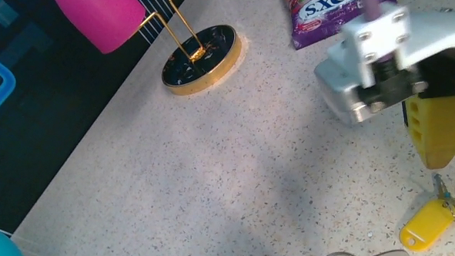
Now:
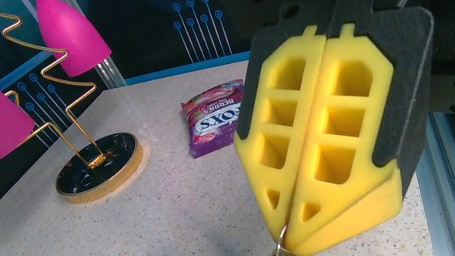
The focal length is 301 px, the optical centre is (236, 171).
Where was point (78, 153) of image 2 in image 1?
[180, 46]
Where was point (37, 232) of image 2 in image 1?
[149, 119]
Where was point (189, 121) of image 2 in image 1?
[292, 8]
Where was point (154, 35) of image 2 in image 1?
out of view
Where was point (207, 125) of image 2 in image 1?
[313, 11]
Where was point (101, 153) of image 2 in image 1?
[201, 47]
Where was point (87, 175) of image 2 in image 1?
[189, 68]
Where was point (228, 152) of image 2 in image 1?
[334, 42]
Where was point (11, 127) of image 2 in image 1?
[127, 13]
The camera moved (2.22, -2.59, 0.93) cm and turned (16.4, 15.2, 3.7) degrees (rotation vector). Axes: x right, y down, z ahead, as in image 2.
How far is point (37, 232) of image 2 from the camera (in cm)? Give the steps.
In image 1: (149, 119)
Lens distortion: small
Without the rotation = (149, 119) rotated by (-16.4, -15.2, -3.7) degrees = (53, 214)
Disparity in y = 214 - 232 = -18 px
Pixels from centre = 214 - 171 = 43 px
Depth = (focal length * move down - pixels from centre * move ahead) / disparity = (301 * (-2.59) - 43 * 0.93) / (-18) = (-779.59 - 39.99) / (-18) = -819.58 / (-18) = 45.5 cm
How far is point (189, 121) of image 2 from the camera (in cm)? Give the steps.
In image 1: (292, 8)
Lens distortion: small
Without the rotation = (292, 8) rotated by (-16.4, -15.2, -3.7) degrees = (203, 108)
Disparity in x = 203 - 189 = 14 px
Pixels from centre = 203 - 236 = -33 px
Depth = (focal length * move right - pixels from centre * move ahead) / disparity = (301 * 2.22 - (-33) * 0.93) / 14 = (668.22 - (-30.69)) / 14 = 698.91 / 14 = 49.9 cm
